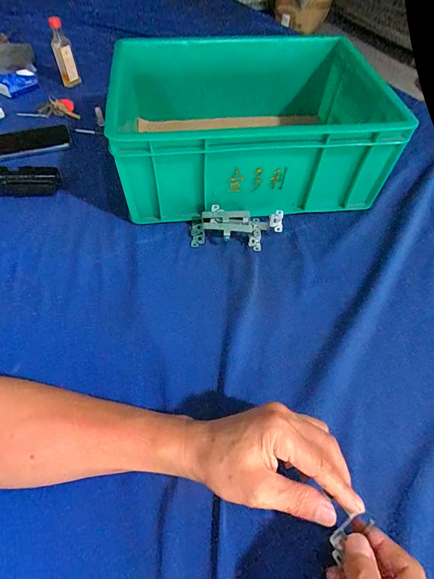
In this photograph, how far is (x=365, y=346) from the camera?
39.8 cm

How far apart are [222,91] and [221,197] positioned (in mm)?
260

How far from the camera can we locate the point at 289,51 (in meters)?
0.58

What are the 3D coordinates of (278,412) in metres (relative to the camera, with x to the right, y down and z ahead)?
(0.050, 0.101, 0.269)

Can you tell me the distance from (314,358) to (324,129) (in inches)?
11.30

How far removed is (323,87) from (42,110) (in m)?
0.56

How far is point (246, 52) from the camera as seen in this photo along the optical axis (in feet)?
1.84

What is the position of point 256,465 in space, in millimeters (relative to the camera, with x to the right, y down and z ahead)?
(30, 136, 253)

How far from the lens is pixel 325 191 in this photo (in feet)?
1.64

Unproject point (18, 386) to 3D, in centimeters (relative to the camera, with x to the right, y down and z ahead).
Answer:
(-18.1, 8.8, 29.9)

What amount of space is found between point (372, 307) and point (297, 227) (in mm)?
163

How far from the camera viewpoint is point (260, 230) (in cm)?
50.1

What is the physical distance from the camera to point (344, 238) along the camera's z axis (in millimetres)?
498

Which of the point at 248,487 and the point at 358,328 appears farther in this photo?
the point at 358,328

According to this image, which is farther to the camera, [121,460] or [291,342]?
[291,342]

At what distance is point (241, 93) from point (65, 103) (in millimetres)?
358

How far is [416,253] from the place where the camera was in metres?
0.48

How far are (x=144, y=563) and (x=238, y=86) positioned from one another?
2.329ft

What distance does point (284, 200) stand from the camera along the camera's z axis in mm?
506

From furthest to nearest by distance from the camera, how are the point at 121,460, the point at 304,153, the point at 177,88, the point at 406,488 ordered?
the point at 177,88 > the point at 304,153 > the point at 406,488 > the point at 121,460

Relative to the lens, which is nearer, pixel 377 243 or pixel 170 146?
pixel 170 146

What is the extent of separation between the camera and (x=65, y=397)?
0.991 feet

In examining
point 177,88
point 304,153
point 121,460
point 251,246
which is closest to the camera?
point 121,460
